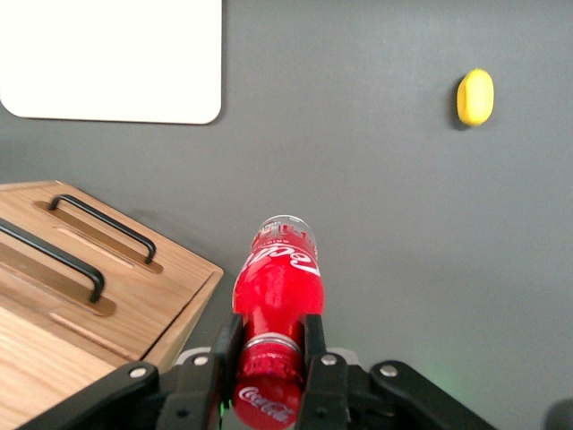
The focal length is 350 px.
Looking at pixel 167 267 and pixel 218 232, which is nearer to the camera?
pixel 167 267

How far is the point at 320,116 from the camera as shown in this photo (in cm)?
59.6

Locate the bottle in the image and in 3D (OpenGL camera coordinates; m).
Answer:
[278, 287], at (-0.006, -0.034, -0.165)

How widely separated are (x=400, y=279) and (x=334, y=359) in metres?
0.581

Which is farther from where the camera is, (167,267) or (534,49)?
(534,49)

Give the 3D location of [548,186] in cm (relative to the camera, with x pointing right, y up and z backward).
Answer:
(46.4, 5.2, -61.5)

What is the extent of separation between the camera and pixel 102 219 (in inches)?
19.52

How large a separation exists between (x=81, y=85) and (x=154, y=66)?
5.24 inches

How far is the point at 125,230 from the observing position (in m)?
0.499

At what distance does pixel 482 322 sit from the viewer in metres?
0.664

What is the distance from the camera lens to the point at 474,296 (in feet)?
2.149

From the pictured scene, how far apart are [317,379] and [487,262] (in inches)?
25.80

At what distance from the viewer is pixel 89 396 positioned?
9.3 cm

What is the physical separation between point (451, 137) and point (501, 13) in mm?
210

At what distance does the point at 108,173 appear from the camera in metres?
0.617

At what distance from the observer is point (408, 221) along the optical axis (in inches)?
24.76

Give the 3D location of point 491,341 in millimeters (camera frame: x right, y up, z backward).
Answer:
(394, -248, -672)

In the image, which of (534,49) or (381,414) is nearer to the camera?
(381,414)
